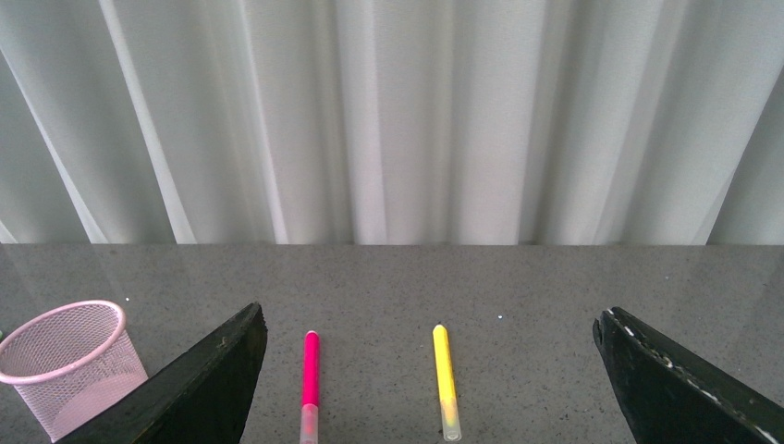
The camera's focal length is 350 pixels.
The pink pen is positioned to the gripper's left.
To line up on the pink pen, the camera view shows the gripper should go down.
